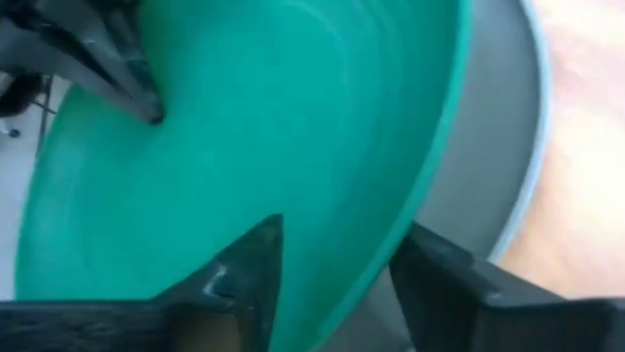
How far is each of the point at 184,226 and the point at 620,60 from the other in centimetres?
18.7

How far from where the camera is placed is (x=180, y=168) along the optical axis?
0.183m

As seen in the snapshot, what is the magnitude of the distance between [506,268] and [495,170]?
0.032 m

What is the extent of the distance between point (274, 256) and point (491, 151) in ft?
0.279

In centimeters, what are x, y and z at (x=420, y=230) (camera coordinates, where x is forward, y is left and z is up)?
(9.0, -2.8, -1.4)

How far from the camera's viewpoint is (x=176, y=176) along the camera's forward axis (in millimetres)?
182

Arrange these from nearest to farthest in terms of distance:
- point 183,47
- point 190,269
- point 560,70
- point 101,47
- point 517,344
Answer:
1. point 517,344
2. point 560,70
3. point 190,269
4. point 101,47
5. point 183,47

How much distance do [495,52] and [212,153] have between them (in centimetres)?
13.5

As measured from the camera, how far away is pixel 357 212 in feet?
0.396

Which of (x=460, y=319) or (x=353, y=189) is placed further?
(x=353, y=189)

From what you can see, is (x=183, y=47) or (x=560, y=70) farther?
(x=183, y=47)

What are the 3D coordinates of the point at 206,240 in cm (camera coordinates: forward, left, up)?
(15.7, 4.8, -2.9)

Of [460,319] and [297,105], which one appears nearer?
[460,319]

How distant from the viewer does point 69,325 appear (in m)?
0.034

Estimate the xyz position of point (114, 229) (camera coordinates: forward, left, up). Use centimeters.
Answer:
(18.3, 10.6, -2.8)

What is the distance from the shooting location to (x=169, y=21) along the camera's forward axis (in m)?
0.211

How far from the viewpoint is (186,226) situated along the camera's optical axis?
0.543 feet

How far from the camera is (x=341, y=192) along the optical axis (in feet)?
0.423

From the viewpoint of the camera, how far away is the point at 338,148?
5.37 inches

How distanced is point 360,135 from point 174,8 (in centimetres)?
15.7

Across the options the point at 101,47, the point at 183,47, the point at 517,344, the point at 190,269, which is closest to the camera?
the point at 517,344

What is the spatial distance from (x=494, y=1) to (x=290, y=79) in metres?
0.094

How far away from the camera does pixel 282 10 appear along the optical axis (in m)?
0.180
